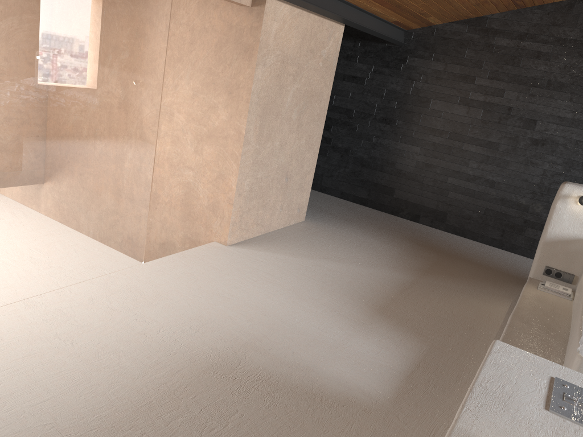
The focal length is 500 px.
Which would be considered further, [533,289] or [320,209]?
[320,209]

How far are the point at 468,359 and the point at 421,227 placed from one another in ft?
10.2

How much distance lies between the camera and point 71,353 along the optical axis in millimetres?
2656

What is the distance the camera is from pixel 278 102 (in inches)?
178

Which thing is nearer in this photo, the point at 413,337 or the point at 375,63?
the point at 413,337

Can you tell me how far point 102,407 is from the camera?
2.32m

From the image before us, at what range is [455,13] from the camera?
5.59 metres

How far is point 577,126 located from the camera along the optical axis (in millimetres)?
5516

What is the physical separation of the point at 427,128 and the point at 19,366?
5222 millimetres

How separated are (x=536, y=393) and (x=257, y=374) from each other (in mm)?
1399

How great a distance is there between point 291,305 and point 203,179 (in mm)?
1535

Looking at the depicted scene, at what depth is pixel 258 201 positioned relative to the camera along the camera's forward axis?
4.75 m

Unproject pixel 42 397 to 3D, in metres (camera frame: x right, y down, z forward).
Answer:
(-1.14, 0.82, 2.31)

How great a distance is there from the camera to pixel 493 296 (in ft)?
15.0

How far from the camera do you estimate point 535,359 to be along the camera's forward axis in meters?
2.31

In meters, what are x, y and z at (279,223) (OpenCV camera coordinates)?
(-0.13, 0.06, 5.23)

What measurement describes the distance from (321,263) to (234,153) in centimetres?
125

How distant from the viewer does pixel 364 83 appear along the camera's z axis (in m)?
6.60

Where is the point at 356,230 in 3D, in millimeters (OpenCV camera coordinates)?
(735, 145, 5744)

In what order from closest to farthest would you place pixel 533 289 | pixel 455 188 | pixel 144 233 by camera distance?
pixel 144 233 → pixel 533 289 → pixel 455 188

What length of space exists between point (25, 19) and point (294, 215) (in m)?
3.38

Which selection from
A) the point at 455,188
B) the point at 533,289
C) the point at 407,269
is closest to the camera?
the point at 533,289

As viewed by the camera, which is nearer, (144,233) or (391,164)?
(144,233)
